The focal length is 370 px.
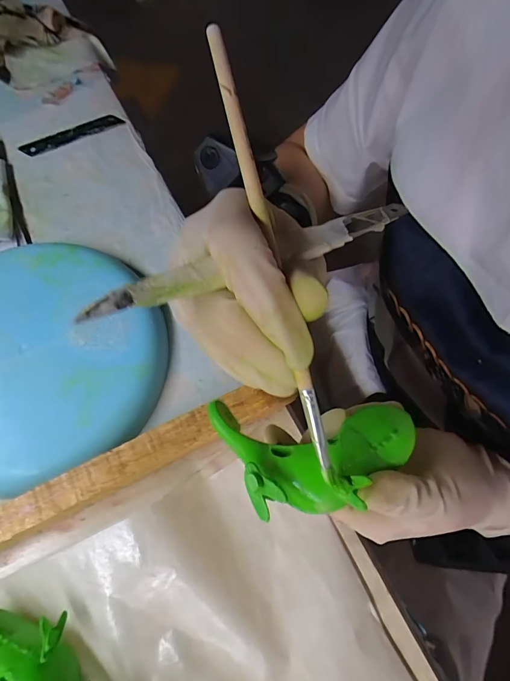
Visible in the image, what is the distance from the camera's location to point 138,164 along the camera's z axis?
13.40 inches

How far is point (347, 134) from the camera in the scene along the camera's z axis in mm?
269

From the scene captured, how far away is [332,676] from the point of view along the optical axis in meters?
0.194

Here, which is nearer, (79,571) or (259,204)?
(259,204)

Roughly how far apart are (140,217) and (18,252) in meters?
0.100

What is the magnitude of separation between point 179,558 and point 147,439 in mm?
68

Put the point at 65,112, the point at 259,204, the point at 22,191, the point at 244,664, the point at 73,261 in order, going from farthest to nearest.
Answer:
the point at 65,112, the point at 22,191, the point at 73,261, the point at 244,664, the point at 259,204

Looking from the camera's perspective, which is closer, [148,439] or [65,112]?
[148,439]

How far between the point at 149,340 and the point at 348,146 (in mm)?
204

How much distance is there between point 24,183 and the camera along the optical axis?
328mm

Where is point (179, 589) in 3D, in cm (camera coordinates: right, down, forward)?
(-4.2, 13.8, 20.4)

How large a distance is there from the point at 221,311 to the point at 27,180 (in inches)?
12.08

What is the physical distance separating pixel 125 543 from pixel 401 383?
276mm

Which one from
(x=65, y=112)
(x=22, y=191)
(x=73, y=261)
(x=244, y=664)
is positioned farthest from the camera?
(x=65, y=112)

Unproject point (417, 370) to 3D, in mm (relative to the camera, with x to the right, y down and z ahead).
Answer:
(147, 28, 333)

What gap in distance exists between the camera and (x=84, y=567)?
202 millimetres

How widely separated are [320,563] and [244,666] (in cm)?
6.5

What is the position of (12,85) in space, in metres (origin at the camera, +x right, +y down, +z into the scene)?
(-0.241, -0.254, 0.367)

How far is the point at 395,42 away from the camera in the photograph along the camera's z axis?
215 millimetres

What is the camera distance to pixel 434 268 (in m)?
0.236

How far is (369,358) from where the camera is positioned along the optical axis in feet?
1.341

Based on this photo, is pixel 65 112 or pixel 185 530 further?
pixel 65 112

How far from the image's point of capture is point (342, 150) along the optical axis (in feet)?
0.912
